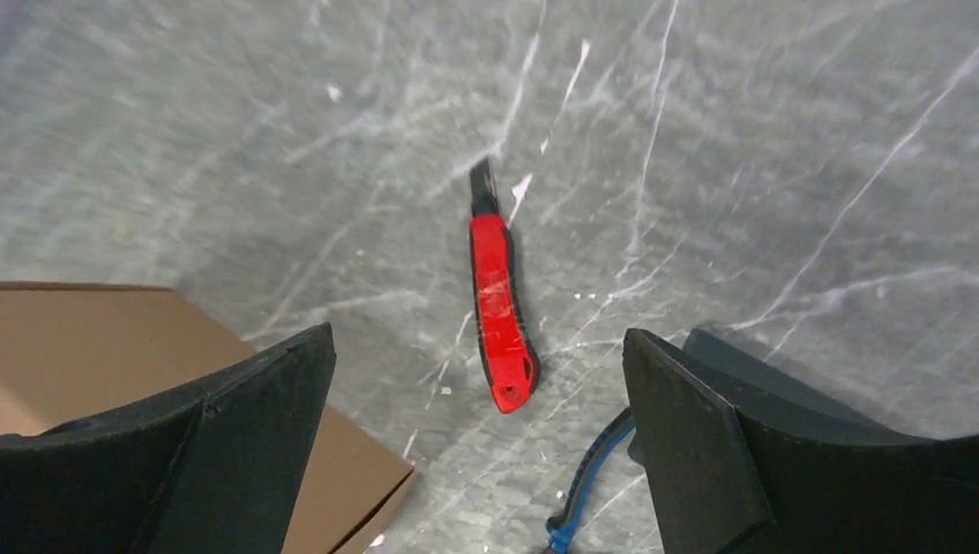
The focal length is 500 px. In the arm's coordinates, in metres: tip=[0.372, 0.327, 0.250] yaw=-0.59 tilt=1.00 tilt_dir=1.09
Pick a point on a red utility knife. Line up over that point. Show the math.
Red utility knife: pixel (512, 362)
Spot straight below the gripper: (547, 337)
Gap right in the picture ≈ -0.023 m
Gap up in the picture ≈ -0.018 m
Picture right, in the arm's axes = (cos(yaw), sin(yaw)) = (cos(-0.59), sin(-0.59)) = (0.831, -0.556)
Picture up, in the arm's axes = (-sin(yaw), cos(yaw)) = (0.556, 0.831)
Move = gap right × picture right + gap up × picture up = -0.023 × (0.831, -0.556) + (-0.018) × (0.556, 0.831) = (-0.029, -0.002) m
New position = tip + move = (0.372, 0.327) + (-0.029, -0.002) = (0.343, 0.325) m
Length of the move = √((-0.029)² + (-0.002)²) = 0.029 m
Lined up before moving (within 0.02 m)? 0.029 ≥ 0.02, so no
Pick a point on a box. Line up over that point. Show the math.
Box: pixel (141, 343)
Spot straight below the gripper: (547, 337)
Gap right in the picture ≈ -0.260 m
Gap up in the picture ≈ -0.004 m
Picture right, in the arm's axes = (cos(yaw), sin(yaw)) = (cos(-0.59), sin(-0.59)) = (0.831, -0.556)
Picture up, in the arm's axes = (-sin(yaw), cos(yaw)) = (0.556, 0.831)
Move = gap right × picture right + gap up × picture up = -0.260 × (0.831, -0.556) + (-0.004) × (0.556, 0.831) = (-0.218, 0.141) m
New position = tip + move = (0.372, 0.327) + (-0.218, 0.141) = (0.154, 0.468) m
Length of the move = √((-0.218)² + 0.141²) = 0.260 m
Lined up before moving (within 0.02 m)? 0.260 ≥ 0.02, so no
